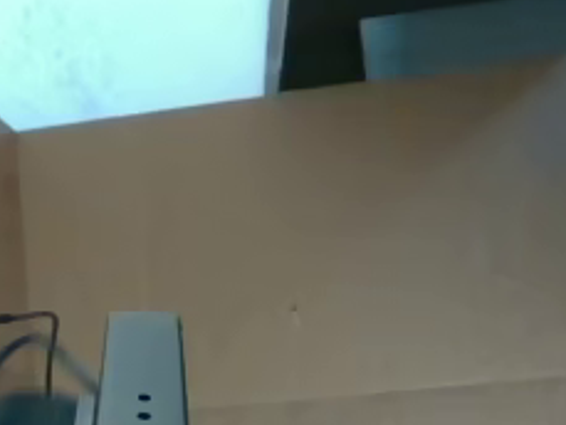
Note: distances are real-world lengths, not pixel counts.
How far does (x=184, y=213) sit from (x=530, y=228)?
1.434 ft

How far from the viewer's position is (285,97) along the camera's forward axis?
111.7 centimetres

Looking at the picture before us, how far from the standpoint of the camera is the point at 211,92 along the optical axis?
1.067m

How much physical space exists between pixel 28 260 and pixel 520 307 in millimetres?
642

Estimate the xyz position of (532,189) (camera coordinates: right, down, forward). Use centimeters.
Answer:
(30.4, -2.8, 108.9)

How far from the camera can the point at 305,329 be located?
1.058 metres

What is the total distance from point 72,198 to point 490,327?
0.569 metres

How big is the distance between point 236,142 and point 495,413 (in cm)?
47.4

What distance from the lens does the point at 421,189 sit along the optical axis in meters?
1.090

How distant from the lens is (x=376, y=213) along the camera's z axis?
108.5 cm

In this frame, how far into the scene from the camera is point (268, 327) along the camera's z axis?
105.9 centimetres

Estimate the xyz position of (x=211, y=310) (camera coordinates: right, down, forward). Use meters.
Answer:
(-0.098, 0.130, 1.064)

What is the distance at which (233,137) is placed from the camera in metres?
1.108

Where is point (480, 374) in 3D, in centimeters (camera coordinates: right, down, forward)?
(23.6, 20.0, 104.4)

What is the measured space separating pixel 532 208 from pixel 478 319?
0.513ft

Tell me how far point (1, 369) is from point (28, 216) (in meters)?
0.257

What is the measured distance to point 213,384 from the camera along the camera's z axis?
1.045 metres

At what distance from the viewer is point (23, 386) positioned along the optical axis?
0.994 metres
